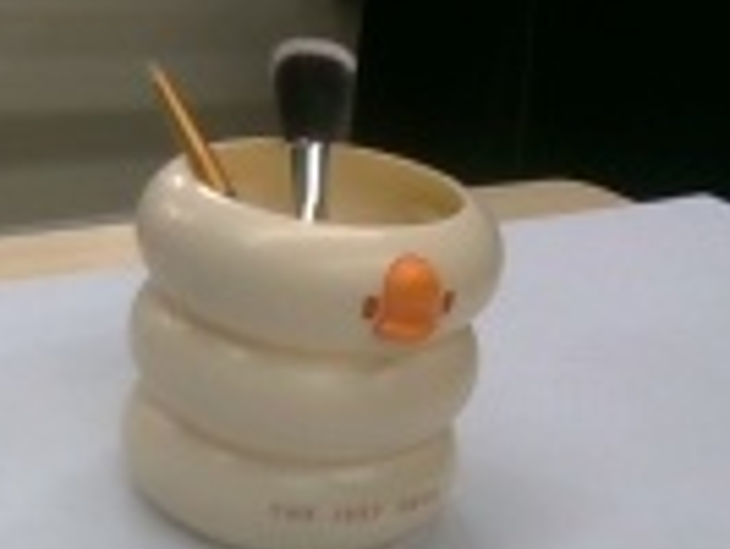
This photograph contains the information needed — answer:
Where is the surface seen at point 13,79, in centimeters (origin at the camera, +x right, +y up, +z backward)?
(-48.8, 26.8, -164.1)

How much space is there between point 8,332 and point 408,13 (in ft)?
3.85

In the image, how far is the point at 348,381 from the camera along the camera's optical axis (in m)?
0.30

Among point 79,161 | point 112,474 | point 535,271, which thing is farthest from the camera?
point 79,161

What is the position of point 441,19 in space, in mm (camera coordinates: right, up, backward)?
(90, 318, -1576)

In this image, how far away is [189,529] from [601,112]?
4.454 feet

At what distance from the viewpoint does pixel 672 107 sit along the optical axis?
5.051 feet

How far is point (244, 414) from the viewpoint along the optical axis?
30.9cm

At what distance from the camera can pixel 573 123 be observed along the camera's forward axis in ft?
5.43

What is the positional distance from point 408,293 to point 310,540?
76 millimetres

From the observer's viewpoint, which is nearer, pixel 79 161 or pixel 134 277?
pixel 134 277

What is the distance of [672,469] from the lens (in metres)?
0.42

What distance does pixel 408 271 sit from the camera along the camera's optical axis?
29.6cm

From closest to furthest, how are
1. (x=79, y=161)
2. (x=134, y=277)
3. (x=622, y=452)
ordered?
(x=622, y=452)
(x=134, y=277)
(x=79, y=161)

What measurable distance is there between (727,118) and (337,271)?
1.27 m

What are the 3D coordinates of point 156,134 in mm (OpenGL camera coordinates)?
(-322, 211, -1829)

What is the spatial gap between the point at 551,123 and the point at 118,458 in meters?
1.38

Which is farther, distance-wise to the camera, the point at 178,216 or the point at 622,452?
the point at 622,452

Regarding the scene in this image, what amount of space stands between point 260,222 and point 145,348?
5.4 centimetres

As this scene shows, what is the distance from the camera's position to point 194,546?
0.33 metres

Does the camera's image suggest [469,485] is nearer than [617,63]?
Yes

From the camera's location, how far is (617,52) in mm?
1587

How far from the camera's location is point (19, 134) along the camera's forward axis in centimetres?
167.3
